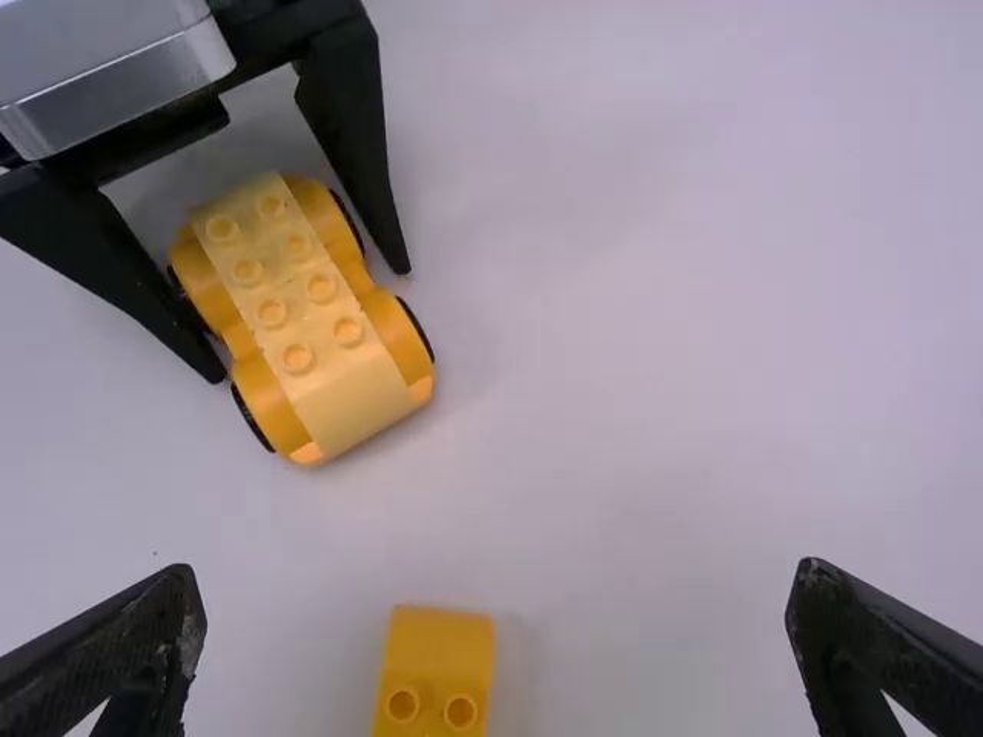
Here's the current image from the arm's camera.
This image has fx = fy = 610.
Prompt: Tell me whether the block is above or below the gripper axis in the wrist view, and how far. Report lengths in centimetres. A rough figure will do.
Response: Roughly 7cm down.

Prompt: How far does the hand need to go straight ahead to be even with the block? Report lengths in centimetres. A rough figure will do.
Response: 5cm from the fingertips.

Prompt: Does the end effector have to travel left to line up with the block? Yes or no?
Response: Yes.

